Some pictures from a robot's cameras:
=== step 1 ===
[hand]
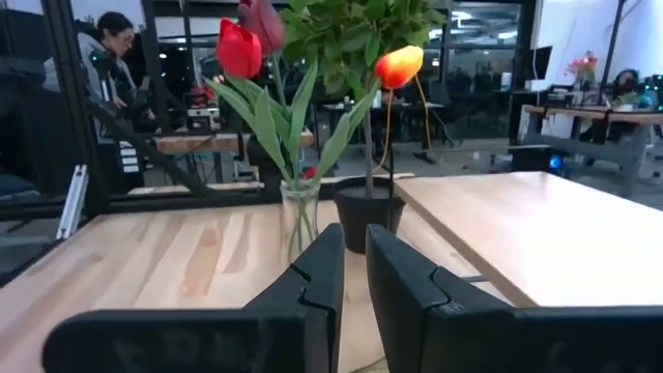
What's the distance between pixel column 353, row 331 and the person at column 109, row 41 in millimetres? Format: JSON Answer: {"answer_mm": 2256}
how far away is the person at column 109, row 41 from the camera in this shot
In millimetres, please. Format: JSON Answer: {"answer_mm": 1929}
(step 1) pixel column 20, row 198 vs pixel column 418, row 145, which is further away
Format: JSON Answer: {"answer": "pixel column 418, row 145"}
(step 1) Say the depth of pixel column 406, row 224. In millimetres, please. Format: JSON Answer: {"answer_mm": 639}
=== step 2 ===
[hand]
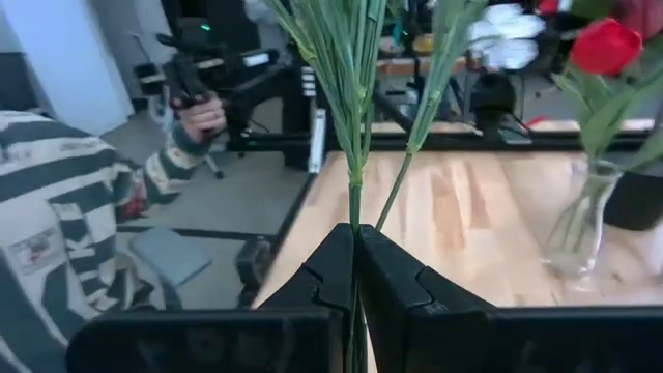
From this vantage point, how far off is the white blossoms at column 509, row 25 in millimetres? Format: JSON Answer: {"answer_mm": 504}
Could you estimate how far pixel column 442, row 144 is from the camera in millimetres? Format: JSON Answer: {"answer_mm": 766}
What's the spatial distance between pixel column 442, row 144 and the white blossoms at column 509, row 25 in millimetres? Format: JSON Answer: {"answer_mm": 302}
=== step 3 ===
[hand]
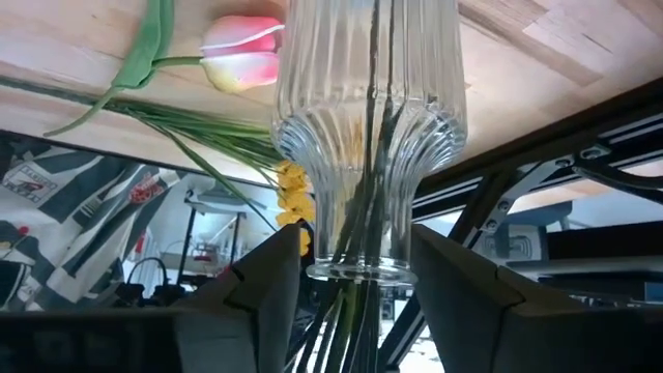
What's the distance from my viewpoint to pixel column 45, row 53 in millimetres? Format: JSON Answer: {"answer_mm": 211}
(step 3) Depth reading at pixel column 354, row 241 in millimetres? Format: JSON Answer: {"answer_mm": 92}
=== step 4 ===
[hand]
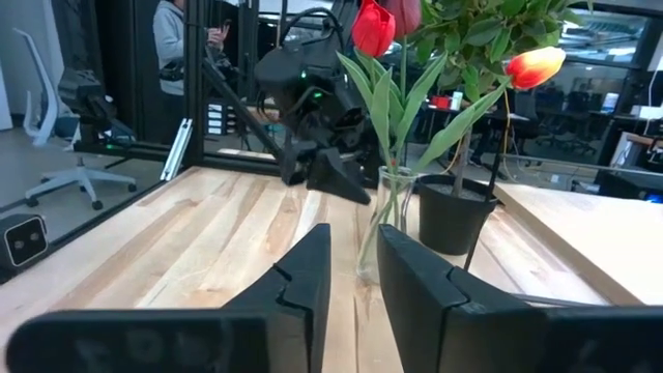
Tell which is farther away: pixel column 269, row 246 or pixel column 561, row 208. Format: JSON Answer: {"answer": "pixel column 269, row 246"}
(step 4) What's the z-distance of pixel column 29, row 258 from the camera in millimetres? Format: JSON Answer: {"answer_mm": 367}
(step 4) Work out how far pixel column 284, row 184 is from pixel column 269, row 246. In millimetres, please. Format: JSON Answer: {"answer_mm": 256}
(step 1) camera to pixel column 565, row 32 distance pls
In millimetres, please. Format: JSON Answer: {"answer_mm": 4019}
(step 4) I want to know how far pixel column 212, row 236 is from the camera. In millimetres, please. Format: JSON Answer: {"answer_mm": 484}
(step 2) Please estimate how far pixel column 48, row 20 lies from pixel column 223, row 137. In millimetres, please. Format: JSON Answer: {"answer_mm": 3662}
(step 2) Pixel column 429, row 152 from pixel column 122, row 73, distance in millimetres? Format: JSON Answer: {"answer_mm": 4634}
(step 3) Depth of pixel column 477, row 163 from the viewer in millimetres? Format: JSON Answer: {"answer_mm": 305}
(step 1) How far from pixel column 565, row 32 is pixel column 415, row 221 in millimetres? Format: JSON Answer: {"answer_mm": 4688}
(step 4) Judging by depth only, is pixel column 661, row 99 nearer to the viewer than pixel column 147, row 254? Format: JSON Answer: {"answer": false}
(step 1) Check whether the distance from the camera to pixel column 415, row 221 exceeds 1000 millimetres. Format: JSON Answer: {"answer": false}
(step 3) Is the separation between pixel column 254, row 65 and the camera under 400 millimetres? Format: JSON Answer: {"answer": true}
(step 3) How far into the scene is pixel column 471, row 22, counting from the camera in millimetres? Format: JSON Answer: {"answer_mm": 165}
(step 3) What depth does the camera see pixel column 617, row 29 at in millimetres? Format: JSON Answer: {"answer_mm": 162}
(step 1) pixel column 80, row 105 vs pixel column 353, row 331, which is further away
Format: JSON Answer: {"answer": "pixel column 80, row 105"}
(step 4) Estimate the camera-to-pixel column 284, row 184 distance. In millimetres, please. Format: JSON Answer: {"answer_mm": 722}
